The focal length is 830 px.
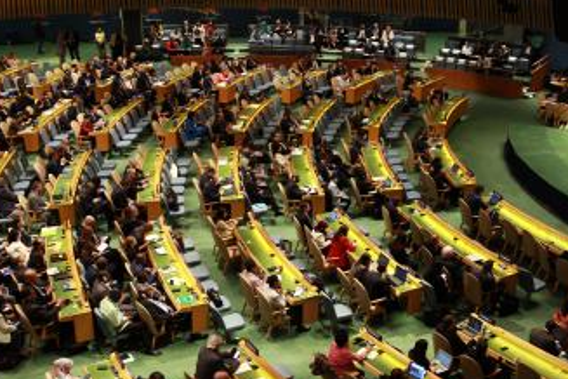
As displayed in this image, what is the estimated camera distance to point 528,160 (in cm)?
2001

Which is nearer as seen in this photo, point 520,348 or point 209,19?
point 520,348

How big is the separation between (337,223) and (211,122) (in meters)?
7.73

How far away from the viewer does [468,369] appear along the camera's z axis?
11238 mm

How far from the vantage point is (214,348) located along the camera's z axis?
36.3 ft

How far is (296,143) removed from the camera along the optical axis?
2098 cm

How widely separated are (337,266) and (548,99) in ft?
41.0

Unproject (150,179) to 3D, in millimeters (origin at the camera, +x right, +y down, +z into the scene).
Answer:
(-2889, -206, 18008)

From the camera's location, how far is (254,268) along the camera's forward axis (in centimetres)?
1441

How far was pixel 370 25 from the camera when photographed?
115 feet

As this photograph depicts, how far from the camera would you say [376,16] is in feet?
122

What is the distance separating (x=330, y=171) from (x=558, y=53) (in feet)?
48.1

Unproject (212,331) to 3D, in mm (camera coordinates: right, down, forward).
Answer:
(-1153, 2297, 13485)

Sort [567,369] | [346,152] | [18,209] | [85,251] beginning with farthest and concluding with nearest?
[346,152] → [18,209] → [85,251] → [567,369]

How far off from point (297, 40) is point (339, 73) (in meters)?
6.16

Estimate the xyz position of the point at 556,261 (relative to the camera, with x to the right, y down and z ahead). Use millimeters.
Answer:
(4756, 1257, 14456)

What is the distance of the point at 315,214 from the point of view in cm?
1745

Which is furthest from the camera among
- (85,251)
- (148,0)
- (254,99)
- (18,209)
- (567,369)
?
(148,0)

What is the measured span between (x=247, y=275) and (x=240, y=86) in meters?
13.3

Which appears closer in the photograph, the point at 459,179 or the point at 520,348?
the point at 520,348

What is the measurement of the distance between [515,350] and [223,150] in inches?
427

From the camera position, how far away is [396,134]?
22.8m

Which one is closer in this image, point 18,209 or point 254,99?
point 18,209
